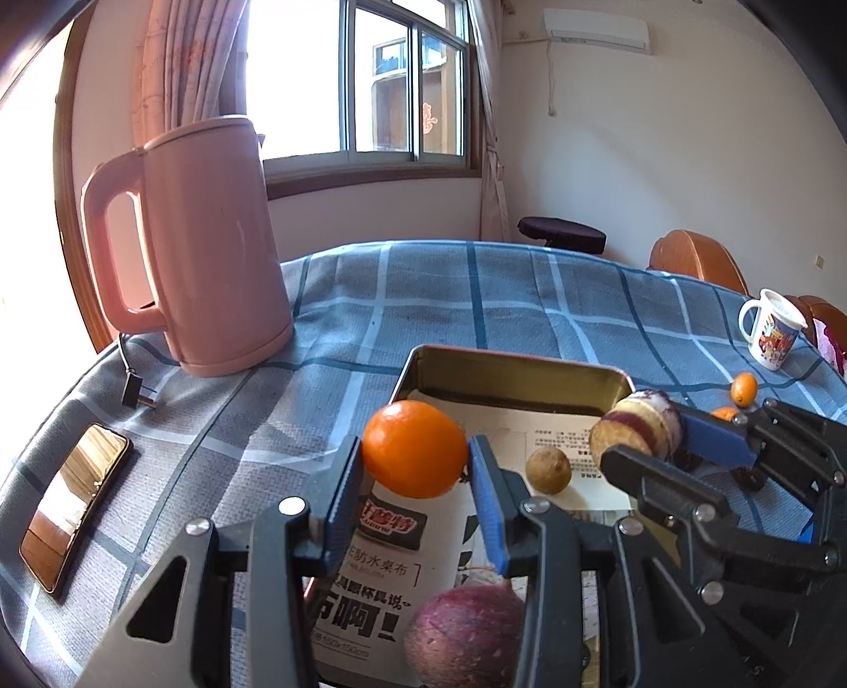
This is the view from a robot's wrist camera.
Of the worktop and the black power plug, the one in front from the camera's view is the black power plug.
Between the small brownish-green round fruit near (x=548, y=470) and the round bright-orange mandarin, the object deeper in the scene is the small brownish-green round fruit.
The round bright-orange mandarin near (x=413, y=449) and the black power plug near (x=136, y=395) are 26 centimeters apart.
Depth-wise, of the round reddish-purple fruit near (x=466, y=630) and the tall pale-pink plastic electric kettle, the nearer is the round reddish-purple fruit.
